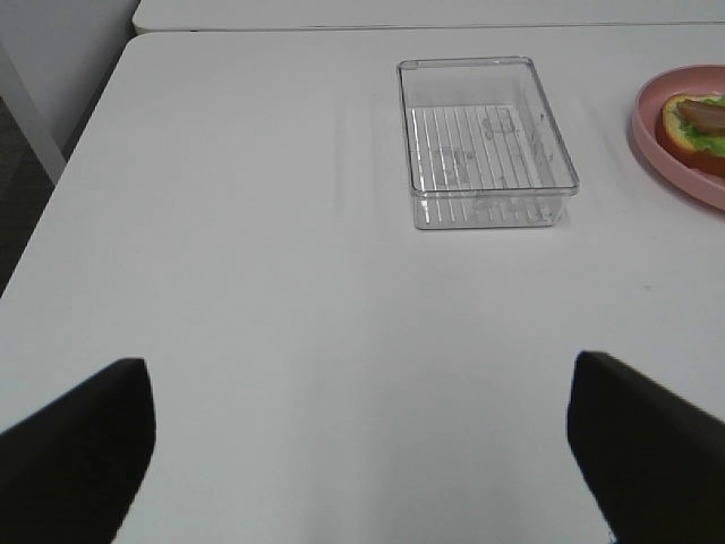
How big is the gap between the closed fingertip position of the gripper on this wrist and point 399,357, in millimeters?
281

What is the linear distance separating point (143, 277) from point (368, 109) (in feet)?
0.932

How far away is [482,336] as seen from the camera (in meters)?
0.407

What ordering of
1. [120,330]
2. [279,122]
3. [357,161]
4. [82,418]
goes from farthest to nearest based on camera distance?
[279,122] > [357,161] > [120,330] > [82,418]

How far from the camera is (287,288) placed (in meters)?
0.437

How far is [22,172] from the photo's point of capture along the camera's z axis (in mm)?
1559

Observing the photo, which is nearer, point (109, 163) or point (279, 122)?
point (109, 163)

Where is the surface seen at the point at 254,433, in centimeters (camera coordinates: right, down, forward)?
(-6.8, 12.0, 36.2)

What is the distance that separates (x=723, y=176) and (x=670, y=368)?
8.34 inches

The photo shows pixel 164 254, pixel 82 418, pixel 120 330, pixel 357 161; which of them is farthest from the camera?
pixel 357 161

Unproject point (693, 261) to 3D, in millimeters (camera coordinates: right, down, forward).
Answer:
(267, 11, 453)

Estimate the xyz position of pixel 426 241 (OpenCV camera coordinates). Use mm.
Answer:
(55, -4, 467)

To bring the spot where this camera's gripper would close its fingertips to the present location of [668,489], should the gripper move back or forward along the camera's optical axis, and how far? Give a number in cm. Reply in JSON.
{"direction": "back", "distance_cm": 3.3}

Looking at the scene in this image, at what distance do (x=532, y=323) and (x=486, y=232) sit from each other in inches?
3.68

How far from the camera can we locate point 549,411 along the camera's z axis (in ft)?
1.212

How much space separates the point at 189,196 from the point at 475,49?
1.234 feet

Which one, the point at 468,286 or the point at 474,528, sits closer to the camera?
the point at 474,528

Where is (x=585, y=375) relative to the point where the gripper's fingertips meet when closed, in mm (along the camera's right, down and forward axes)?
(45, -6, -7)

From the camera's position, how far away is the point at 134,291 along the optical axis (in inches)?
17.18

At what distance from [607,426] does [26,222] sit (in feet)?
5.277

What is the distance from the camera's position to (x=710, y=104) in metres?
0.534

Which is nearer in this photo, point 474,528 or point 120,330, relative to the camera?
point 474,528

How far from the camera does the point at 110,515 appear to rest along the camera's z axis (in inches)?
4.00

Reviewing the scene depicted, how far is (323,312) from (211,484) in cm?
13.9

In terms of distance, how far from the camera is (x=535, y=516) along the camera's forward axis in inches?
12.90

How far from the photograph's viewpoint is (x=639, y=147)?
54.3 cm

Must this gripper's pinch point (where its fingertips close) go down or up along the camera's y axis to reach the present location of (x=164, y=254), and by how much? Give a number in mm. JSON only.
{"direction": "up", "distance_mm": 26}
